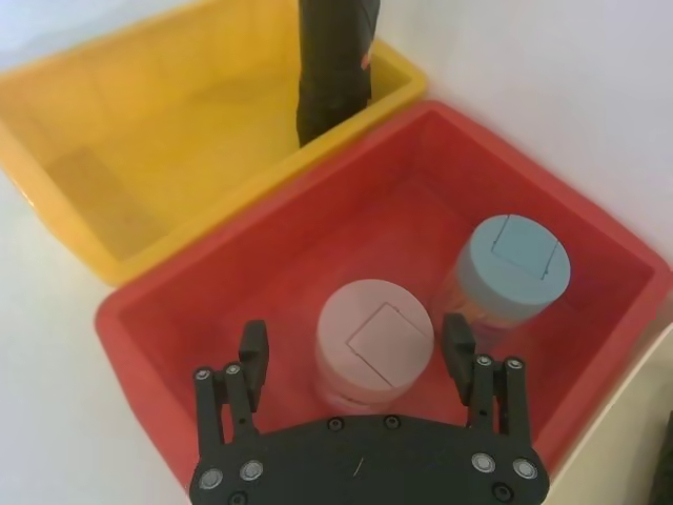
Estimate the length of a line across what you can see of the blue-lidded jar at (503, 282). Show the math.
Real size ≈ 4.6 cm
Opposite edges: (459, 255), (545, 308)
Size in the image = √((545 − 459)² + (308 − 255)²) = 101 px
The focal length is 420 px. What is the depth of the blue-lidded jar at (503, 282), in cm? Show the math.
Depth = focal length × real size ÷ size in the image = 420 × 4.6 ÷ 101 = 19.1 cm
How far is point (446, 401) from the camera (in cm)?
24.1
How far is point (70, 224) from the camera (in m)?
0.204
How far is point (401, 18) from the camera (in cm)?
28.2
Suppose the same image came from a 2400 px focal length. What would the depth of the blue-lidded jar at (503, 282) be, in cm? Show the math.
Depth = focal length × real size ÷ size in the image = 2400 × 4.6 ÷ 101 = 109.3 cm
